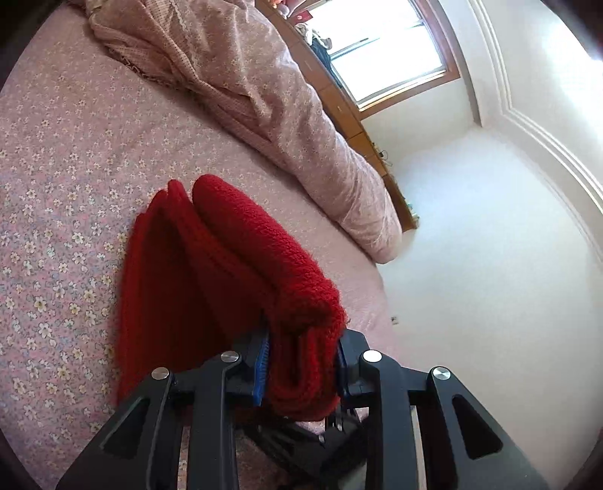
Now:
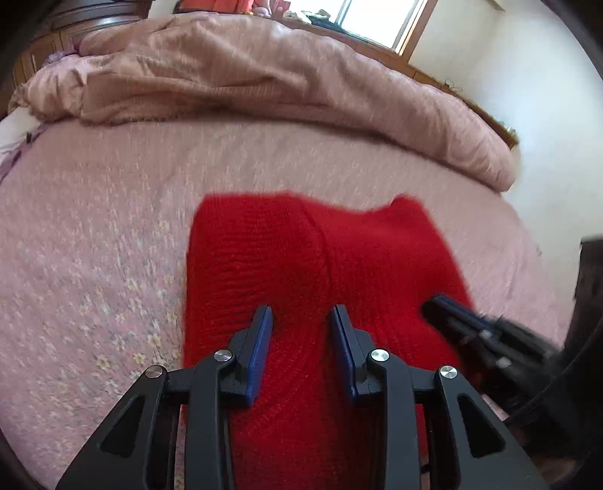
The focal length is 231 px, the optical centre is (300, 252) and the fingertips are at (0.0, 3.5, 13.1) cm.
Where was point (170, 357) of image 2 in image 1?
[100, 313]
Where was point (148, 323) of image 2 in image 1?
[86, 279]
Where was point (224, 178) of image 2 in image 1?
[168, 172]
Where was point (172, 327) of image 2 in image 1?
[106, 288]
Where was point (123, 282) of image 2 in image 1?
[71, 234]
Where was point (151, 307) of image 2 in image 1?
[91, 265]
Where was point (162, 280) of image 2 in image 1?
[103, 245]
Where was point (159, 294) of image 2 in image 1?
[99, 257]
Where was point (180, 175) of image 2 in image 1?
[138, 149]
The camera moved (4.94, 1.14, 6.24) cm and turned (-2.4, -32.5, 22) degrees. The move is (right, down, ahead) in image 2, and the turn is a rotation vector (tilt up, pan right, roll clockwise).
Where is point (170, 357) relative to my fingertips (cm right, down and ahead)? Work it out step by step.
Match in image 1: (100, 313)
Lens distortion: too large to triangulate
Estimated depth: about 12.8 cm
Right of the camera: about -9.0 cm
Down from the camera: about 7.2 cm
Offset = (right, down, depth) - fingertips = (-9.0, 7.2, 12.8) - (0.0, 3.5, 13.1) = (-9.0, 3.7, -0.3) cm
Would the fingertips close on that exact spot? no
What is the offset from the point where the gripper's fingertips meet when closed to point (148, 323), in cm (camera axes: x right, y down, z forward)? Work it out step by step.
Match in image 1: (86, 279)
Lens distortion: too large to triangulate
Estimated depth: about 13.6 cm
Right of the camera: about -11.2 cm
Down from the camera: about 5.2 cm
Offset = (right, down, depth) - fingertips = (-11.2, 5.2, 13.6) - (0.0, 3.5, 13.1) = (-11.2, 1.7, 0.5) cm
Would the fingertips close on that exact spot? no
